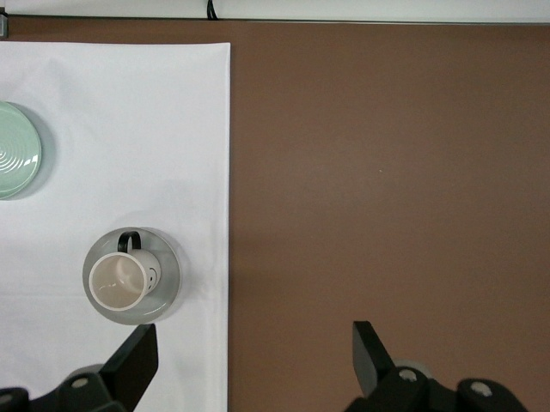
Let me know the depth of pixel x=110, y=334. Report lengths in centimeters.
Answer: That's 63.1 cm.
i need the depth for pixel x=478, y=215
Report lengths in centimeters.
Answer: I'd estimate 61.6 cm.
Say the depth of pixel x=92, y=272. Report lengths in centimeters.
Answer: Estimated at 53.9 cm.
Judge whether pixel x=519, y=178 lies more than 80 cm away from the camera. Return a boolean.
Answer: False
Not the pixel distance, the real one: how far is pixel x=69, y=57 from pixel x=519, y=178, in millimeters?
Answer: Best guess: 876 mm.
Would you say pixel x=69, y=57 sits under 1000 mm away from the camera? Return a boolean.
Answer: True
